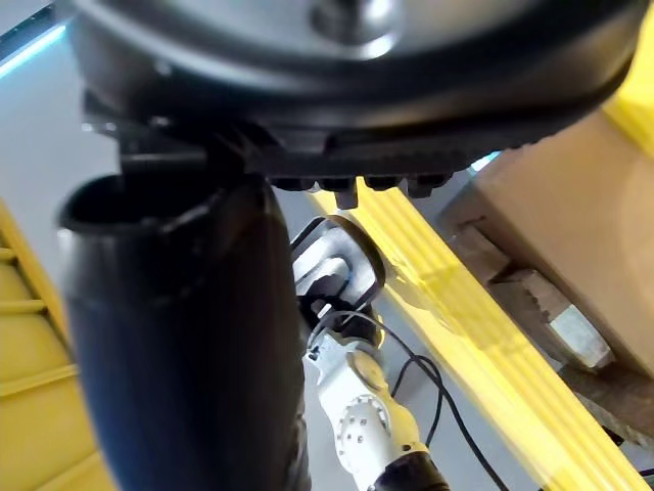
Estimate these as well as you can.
The spot at pixel column 564, row 277 or the spot at pixel column 381, row 183: which one is farther away from the camera?
It's the spot at pixel column 564, row 277.

Guess how far the spot at pixel column 264, row 174 is from the lens.
That's 6.7 cm.

Is the spot at pixel column 524, row 181 less than 28 cm from the camera? Reply YES or NO.
NO

Tell me the distance from the viewpoint to the spot at pixel column 521, row 293.
About 53.5 cm from the camera.

What depth would a depth sensor at the camera report for the spot at pixel column 568, row 347?
The spot at pixel column 568, row 347 sits about 50.5 cm away.

How distant is the spot at pixel column 381, row 183 from the spot at pixel column 152, row 405?
They're about 7.6 cm apart.

How far from the camera would you say the spot at pixel column 152, row 405 is?
The spot at pixel column 152, row 405 sits about 4.7 cm away.

Tell me how far it is between the spot at pixel column 524, row 181 and the spot at pixel column 568, row 347.
That's roughly 28.5 cm.

